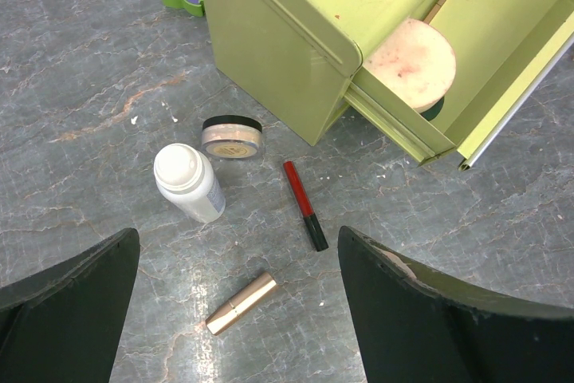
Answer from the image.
Measuring in pixels up from the bottom edge of the photo, is the red-black pencil seen at (305, 205) at a greater height than the tan jar seen at (233, 137)? Return JSON.
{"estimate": "no"}
If you removed whichever of the white bottle seen at (190, 182) or the red-black pencil seen at (305, 205) is further left in the image, which would remain? Return JSON.
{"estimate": "the red-black pencil"}
Which of the white bottle seen at (190, 182) or the red-black pencil seen at (305, 205) could the wrist camera touch with a longer straight move? Return JSON.
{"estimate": "the red-black pencil"}
Suppose the white bottle seen at (190, 182) gets carried past the red-black pencil seen at (305, 205) to its far side. Would it go left or right across the image? Return JSON.
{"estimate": "right"}
Using the usual image convention with the origin at the top-left corner, which has a greater row index: the white bottle seen at (190, 182) or the rose-gold tube seen at (241, 303)? Return JSON.
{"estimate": "the rose-gold tube"}
